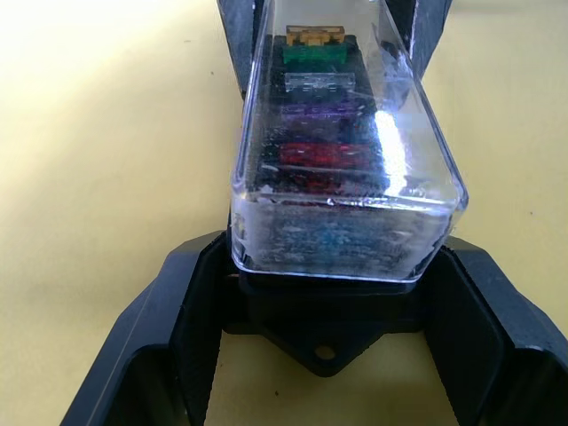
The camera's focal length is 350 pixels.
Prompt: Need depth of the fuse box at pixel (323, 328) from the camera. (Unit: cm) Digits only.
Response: 8.0

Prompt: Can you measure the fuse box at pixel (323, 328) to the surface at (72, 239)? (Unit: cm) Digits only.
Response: 9.2

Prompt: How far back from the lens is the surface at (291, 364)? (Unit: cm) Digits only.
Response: 8.7

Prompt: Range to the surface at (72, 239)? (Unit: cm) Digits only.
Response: 11.9

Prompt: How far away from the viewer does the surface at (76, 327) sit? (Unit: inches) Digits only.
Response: 3.9

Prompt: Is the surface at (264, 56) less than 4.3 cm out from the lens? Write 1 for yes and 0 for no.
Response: 0

